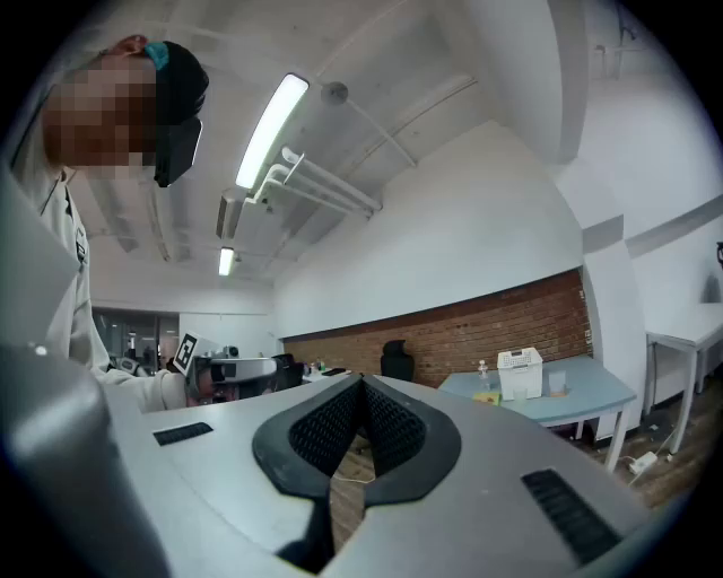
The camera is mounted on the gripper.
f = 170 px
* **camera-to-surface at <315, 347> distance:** 3.16 metres
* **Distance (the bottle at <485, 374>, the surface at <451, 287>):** 0.79 metres
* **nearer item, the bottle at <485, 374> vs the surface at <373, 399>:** The surface at <373, 399>
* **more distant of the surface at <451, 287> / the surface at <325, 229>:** The surface at <325, 229>
